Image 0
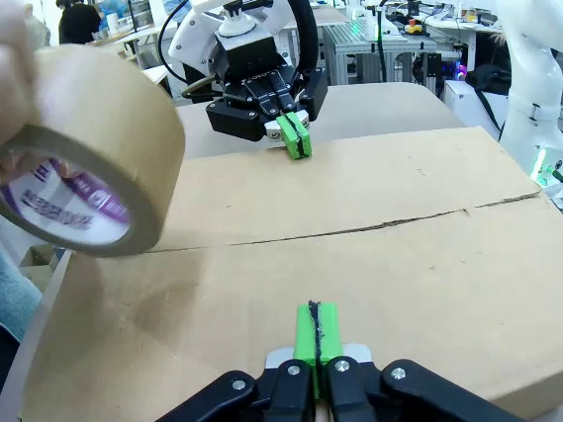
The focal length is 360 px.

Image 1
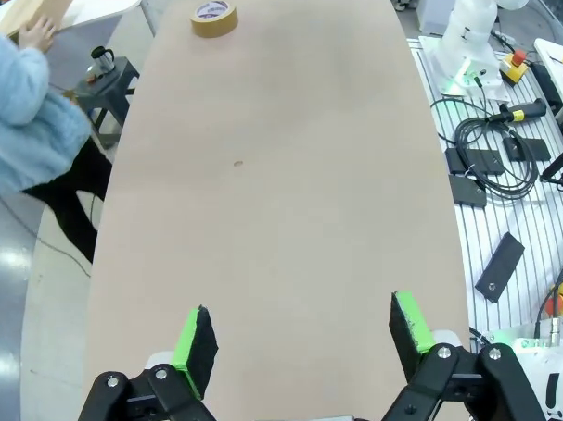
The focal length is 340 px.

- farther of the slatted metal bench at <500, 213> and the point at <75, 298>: the point at <75, 298>
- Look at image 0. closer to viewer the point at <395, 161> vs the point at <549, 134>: the point at <395, 161>
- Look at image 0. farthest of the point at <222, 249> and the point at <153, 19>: the point at <153, 19>
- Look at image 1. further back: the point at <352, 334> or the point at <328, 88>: the point at <328, 88>
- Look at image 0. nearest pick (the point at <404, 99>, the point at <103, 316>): the point at <103, 316>
